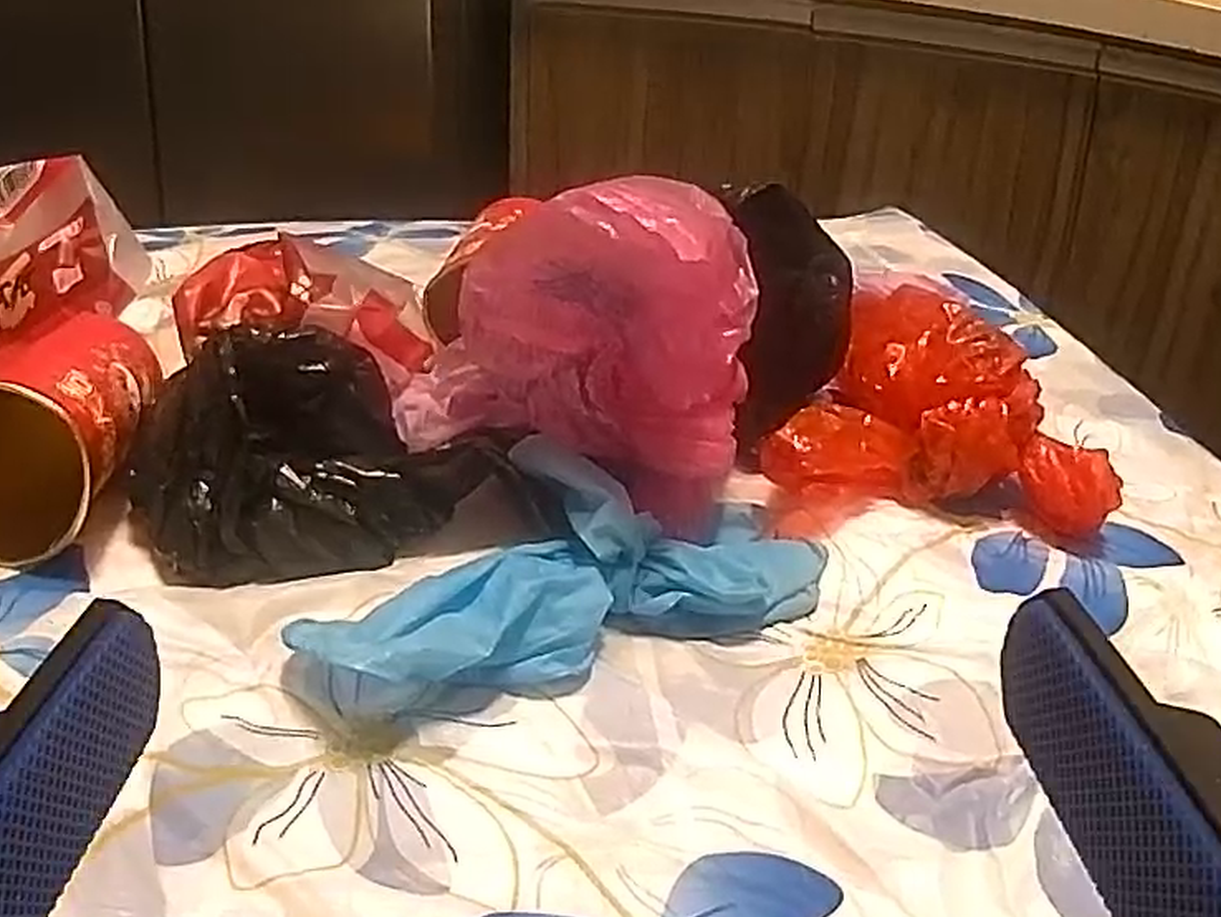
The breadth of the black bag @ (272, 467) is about 87 mm.
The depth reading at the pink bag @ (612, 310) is 285 mm.
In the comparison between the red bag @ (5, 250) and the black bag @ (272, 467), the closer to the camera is the black bag.
